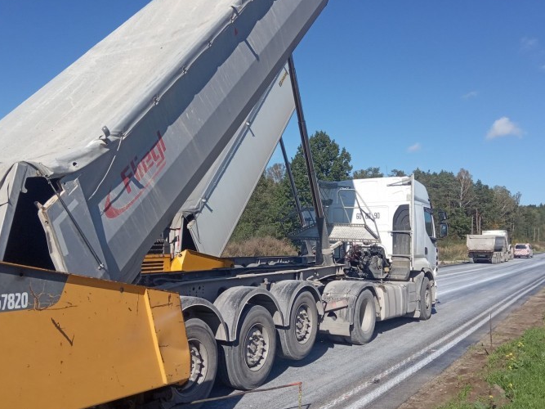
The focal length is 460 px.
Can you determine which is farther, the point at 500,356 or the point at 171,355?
the point at 500,356

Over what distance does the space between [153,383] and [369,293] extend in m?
6.56

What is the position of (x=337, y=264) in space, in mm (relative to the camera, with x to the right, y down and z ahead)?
(1407, 1315, 10197)

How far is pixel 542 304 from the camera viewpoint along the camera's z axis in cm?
1527

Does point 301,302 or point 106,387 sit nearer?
point 106,387

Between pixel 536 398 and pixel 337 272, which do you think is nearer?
pixel 536 398

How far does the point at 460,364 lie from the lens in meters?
7.80

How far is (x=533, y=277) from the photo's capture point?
2790 cm

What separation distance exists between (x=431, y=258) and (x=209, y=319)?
9377 mm

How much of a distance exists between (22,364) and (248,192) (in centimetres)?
799

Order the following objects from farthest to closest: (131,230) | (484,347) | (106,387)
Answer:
(484,347) → (131,230) → (106,387)

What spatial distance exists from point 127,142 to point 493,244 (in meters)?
46.9

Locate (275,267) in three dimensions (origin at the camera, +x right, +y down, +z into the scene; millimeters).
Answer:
(58, 1175, 8607)

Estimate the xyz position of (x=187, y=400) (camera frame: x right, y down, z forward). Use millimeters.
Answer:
(-973, 2240, 5258)

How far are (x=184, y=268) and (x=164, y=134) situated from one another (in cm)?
334

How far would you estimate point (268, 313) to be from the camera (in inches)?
270

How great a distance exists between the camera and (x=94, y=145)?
164 inches

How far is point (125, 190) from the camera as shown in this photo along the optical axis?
14.9ft

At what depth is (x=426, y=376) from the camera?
7179 mm

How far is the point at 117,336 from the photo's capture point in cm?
381

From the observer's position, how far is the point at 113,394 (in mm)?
3724

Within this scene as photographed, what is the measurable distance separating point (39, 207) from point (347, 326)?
639 centimetres

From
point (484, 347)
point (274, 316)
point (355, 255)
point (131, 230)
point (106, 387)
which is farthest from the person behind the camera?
point (355, 255)
